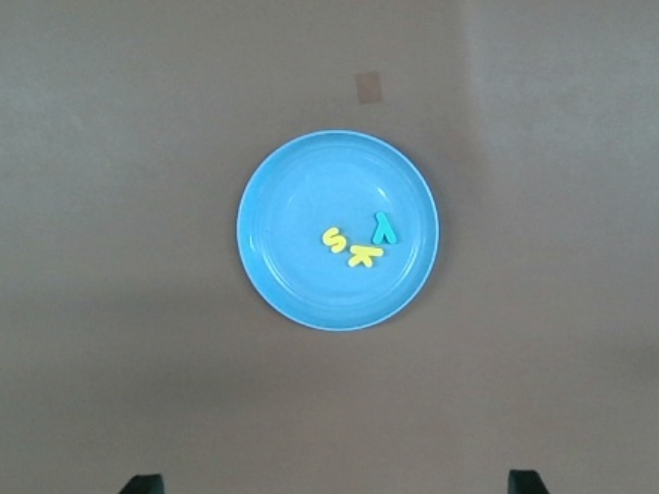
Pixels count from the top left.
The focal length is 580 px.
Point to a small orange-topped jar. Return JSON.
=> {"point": null}
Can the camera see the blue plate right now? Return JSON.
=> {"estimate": true}
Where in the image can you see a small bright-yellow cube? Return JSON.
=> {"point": null}
